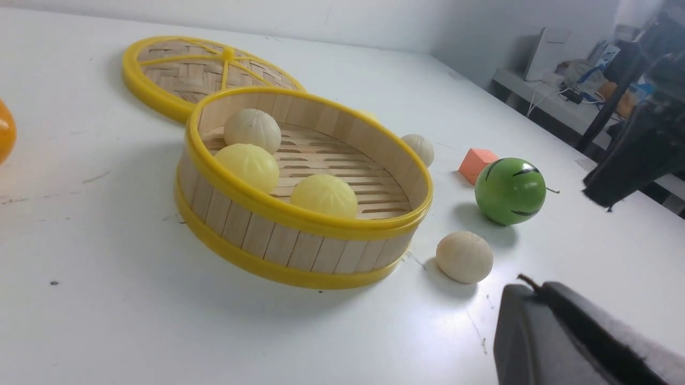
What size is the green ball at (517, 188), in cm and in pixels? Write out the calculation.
Physical size ≈ 7.5 cm
Edge pixels: (476, 201), (544, 180)
Apparent size = sqrt((544 - 476)^2 + (201 - 180)^2) = 71 px
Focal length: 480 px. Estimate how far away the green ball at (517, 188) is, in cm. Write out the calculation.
Depth = focal length * physical size / apparent size = 480 * 7.5 / 71 = 50.7 cm
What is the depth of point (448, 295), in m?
0.422
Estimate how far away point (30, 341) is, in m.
0.262
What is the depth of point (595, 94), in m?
1.583
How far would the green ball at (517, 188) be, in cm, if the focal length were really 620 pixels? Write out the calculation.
Depth = focal length * physical size / apparent size = 620 * 7.5 / 71 = 65.5 cm
